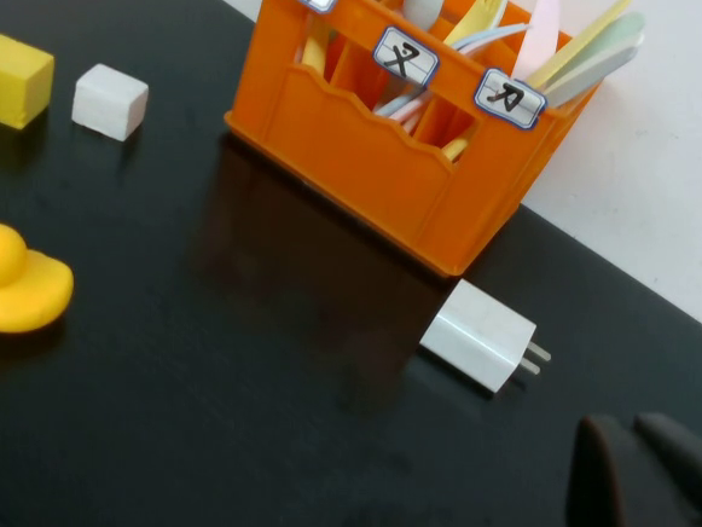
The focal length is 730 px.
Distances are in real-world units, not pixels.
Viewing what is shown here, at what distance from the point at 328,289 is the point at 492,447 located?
0.412ft

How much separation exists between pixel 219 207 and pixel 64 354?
146mm

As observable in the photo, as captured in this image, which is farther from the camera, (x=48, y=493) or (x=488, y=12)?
(x=488, y=12)

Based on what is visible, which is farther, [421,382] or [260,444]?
[421,382]

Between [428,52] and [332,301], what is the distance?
149mm

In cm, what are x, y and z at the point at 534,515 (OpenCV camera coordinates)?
(9.0, 12.4, 36.5)

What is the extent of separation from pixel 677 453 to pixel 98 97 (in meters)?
0.42

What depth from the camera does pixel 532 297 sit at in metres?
0.50

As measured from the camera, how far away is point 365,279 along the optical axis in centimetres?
44.4

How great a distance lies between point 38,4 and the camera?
1.681 ft

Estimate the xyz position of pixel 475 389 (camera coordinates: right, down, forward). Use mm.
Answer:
(70, 71, 412)

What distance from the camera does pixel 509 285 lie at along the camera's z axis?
0.50 m

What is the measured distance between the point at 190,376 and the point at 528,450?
7.24 inches

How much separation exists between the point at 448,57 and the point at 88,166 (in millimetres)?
211

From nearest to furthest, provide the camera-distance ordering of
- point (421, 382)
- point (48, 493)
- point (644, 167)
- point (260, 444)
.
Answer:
point (48, 493)
point (260, 444)
point (421, 382)
point (644, 167)

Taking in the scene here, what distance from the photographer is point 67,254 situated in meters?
0.37

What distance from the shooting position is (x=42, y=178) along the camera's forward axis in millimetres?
395

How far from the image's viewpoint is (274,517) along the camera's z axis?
30.8 centimetres

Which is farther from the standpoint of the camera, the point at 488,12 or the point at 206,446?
the point at 488,12

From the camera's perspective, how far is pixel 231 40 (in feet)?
1.94

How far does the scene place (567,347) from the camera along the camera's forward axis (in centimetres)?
47.3

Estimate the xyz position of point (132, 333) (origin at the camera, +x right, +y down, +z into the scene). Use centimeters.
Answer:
(-10.4, 3.3, 34.7)

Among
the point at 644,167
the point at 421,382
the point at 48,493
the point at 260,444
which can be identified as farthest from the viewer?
the point at 644,167
